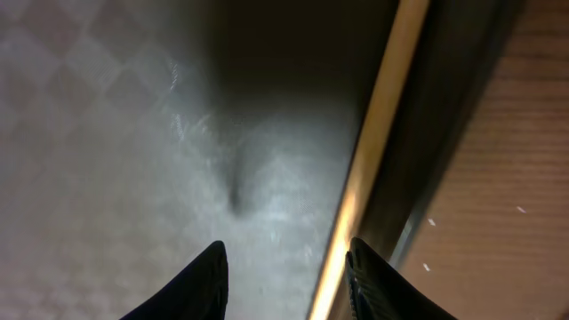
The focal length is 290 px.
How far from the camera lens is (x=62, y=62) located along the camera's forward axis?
8.1 cm

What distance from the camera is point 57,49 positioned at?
7.9 centimetres

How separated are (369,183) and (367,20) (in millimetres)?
50

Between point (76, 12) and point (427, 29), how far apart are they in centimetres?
9.1

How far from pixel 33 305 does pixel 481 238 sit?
0.210 m

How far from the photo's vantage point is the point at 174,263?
123mm

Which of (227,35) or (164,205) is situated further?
(164,205)

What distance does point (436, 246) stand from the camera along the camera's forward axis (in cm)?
11.4

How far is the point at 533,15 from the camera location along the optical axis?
0.231ft

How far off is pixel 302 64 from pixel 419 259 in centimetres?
9.2

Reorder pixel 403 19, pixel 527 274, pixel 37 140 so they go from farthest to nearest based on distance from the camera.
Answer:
pixel 527 274 > pixel 37 140 > pixel 403 19

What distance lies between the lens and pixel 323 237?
4.40 inches

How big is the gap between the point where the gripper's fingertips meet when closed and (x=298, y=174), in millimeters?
30

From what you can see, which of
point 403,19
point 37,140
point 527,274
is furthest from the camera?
point 527,274

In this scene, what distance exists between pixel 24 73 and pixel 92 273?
0.297ft

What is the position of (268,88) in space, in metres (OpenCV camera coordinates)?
(-0.004, -0.020, 0.082)

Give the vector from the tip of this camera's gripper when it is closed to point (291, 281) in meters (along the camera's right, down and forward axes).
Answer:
(0.004, 0.019, 0.032)

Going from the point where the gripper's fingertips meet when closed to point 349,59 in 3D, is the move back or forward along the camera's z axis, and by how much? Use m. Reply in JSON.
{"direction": "back", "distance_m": 0.017}

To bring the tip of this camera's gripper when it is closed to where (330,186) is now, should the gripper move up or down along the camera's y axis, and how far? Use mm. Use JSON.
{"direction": "up", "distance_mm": 25}

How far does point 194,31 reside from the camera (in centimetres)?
7.5

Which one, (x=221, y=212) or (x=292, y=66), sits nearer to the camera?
(x=292, y=66)

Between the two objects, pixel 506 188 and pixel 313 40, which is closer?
pixel 313 40

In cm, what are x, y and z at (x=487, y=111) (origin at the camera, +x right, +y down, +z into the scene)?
(6.0, -1.4, 8.4)

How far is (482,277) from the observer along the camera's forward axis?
12.3 cm

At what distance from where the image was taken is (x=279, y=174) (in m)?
0.097

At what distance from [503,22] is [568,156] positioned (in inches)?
2.05

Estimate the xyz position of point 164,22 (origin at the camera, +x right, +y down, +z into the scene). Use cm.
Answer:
(-3.0, -3.5, 7.4)
